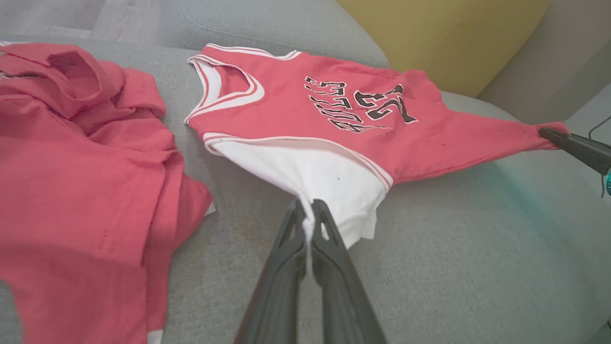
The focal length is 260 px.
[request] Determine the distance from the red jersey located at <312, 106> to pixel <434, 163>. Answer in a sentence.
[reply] A straight line from the red jersey located at <312, 106> to pixel <434, 163> would be 14.4 cm long.
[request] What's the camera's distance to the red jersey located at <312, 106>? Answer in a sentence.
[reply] The depth at the red jersey located at <312, 106> is 29.3 cm.
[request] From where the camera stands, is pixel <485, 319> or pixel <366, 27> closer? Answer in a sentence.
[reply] Between pixel <485, 319> and pixel <366, 27>, the lens is nearest to pixel <485, 319>.
